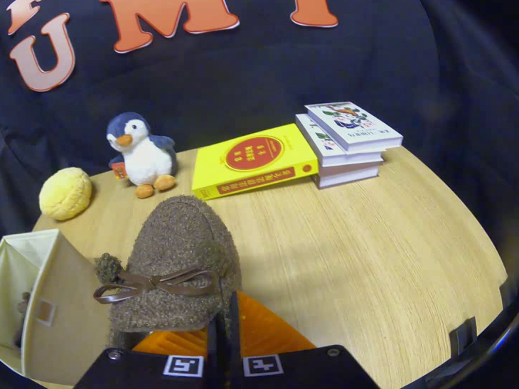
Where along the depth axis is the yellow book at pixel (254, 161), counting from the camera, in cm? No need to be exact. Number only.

48

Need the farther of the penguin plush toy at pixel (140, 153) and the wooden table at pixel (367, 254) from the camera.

penguin plush toy

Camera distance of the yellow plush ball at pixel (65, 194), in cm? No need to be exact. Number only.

50

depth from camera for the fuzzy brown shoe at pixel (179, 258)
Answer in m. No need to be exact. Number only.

0.14

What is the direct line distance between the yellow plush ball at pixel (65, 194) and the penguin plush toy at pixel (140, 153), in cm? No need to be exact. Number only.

24

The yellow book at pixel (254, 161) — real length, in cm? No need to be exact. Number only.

26

